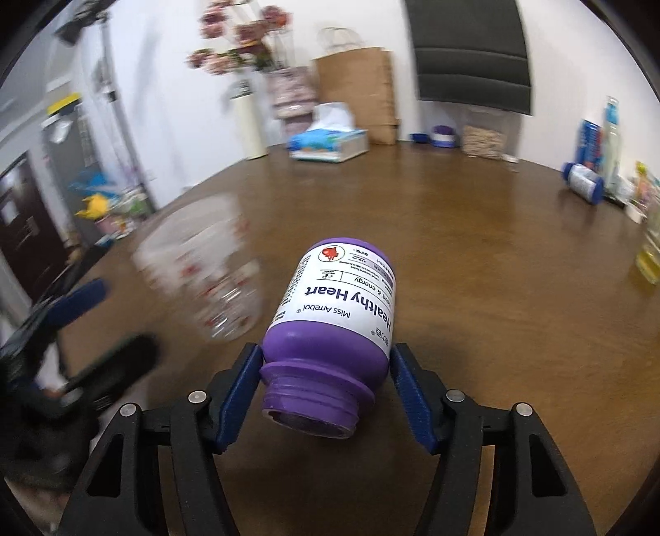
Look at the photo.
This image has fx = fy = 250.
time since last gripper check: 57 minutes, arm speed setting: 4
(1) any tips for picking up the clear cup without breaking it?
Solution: grip it gently by the sides
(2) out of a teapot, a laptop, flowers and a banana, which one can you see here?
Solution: flowers
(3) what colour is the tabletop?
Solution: the tabletop is brown.
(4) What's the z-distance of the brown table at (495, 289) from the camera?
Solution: Close to 17.6 cm.
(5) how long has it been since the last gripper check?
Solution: it's been 57 minutes since the last gripper check.
